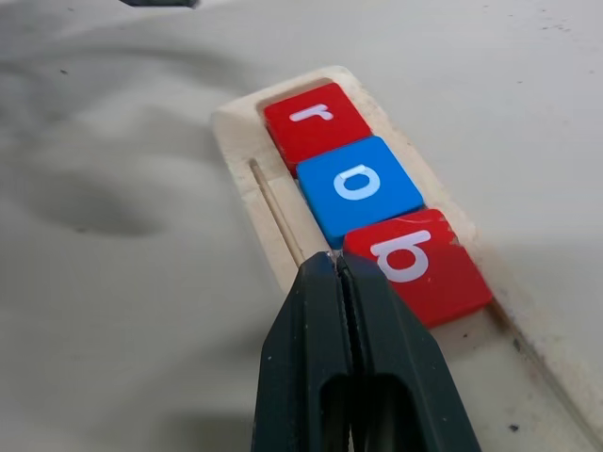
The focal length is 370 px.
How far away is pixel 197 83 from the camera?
0.168 meters

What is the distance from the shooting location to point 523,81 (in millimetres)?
149

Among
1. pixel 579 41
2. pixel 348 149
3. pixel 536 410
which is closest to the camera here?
pixel 536 410

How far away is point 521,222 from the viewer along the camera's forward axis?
0.116 metres

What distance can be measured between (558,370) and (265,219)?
0.090 metres

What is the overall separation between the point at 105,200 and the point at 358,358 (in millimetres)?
117

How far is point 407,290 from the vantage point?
0.311 feet

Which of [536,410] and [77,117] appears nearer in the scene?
[536,410]

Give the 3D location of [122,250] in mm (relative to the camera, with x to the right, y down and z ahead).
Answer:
(-60, 8, 128)

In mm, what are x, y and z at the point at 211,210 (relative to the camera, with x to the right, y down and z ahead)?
(-30, -5, 133)

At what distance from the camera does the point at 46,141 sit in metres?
0.159

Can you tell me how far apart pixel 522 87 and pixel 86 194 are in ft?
0.580

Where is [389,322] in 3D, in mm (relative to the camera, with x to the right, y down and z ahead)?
(17, 18, 67)

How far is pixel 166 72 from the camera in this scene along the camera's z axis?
17.4cm

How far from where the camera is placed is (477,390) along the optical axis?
0.089 meters

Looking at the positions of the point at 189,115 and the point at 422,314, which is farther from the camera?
the point at 189,115

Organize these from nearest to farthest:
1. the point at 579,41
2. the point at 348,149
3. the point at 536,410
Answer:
the point at 536,410, the point at 348,149, the point at 579,41

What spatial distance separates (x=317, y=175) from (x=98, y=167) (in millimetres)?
92

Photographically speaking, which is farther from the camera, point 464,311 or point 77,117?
point 77,117

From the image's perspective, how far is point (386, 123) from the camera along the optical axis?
13.8 centimetres

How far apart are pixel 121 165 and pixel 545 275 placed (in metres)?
0.153

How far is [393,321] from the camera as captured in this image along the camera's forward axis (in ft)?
0.222

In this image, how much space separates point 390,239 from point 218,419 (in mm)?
67
